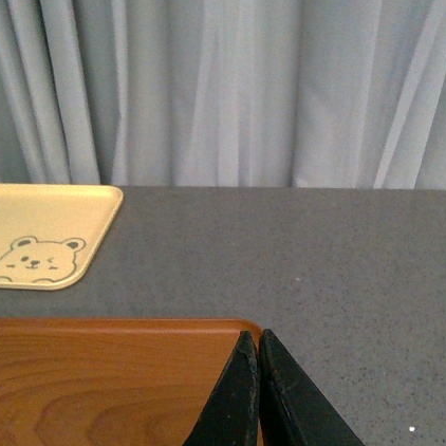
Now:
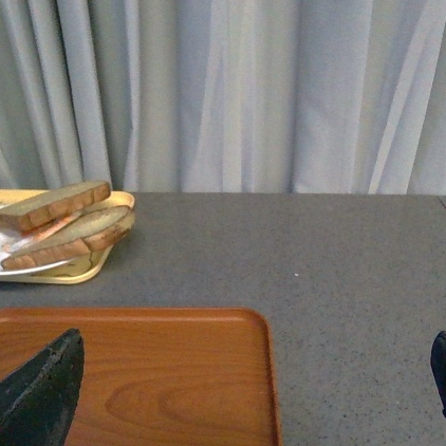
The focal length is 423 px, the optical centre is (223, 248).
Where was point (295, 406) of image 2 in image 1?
hidden
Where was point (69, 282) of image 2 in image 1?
[49, 288]
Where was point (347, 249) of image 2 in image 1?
[352, 251]
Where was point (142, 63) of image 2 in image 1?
[130, 47]
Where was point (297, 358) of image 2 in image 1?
hidden
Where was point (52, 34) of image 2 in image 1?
[30, 13]
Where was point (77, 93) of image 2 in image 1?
[60, 79]
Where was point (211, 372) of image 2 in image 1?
[205, 393]
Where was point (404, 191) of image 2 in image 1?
[412, 186]
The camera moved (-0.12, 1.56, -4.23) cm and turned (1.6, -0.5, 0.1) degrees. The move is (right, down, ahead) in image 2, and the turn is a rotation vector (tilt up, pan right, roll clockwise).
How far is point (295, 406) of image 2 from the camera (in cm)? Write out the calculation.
Match in image 1: hidden, so can't triangulate
Depth by eye ≈ 35.9 cm
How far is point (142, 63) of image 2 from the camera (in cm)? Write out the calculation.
Match in image 1: (130, 47)
Lens distortion: small
Without the rotation = (130, 47) rotated by (-1.6, 0.5, -0.1) degrees = (135, 62)
Parallax in x = 135 − 142 = -7 px, too small to triangulate
Depth by eye ≈ 59.5 cm
